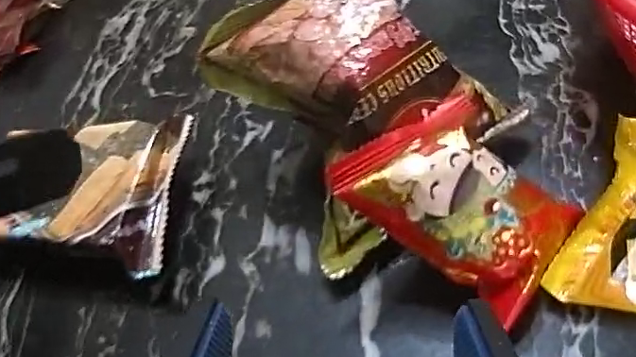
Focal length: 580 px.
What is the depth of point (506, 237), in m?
0.14
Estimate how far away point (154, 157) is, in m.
0.20
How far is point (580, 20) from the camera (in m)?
0.24
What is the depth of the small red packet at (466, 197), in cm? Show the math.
Real span ≈ 5.7 cm
Edges: (384, 134), (550, 262)
Span in the image = √((550 − 384)² + (262 − 134)²) = 210 px
Depth = focal length × real span / span in the image = 580 × 5.7 / 210 = 15.7 cm
